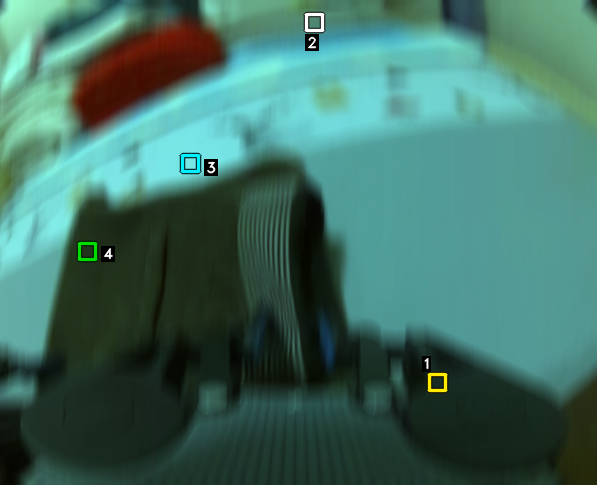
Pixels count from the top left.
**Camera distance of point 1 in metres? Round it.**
about 0.06m

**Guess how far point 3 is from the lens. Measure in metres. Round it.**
about 0.44m

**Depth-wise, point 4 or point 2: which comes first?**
point 4

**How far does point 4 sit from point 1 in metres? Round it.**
about 0.32m

